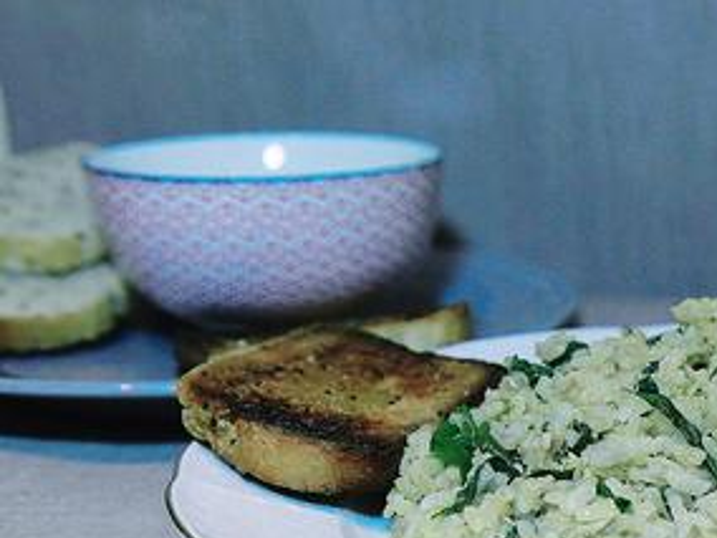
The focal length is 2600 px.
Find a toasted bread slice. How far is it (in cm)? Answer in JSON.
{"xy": [324, 407], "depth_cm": 72.4}
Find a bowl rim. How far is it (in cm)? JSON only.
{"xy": [273, 178], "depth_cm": 84.5}
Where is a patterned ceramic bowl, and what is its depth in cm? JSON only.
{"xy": [266, 221], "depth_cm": 84.9}
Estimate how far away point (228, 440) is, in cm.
68.8
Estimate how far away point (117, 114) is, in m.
1.029
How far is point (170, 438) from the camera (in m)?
0.812
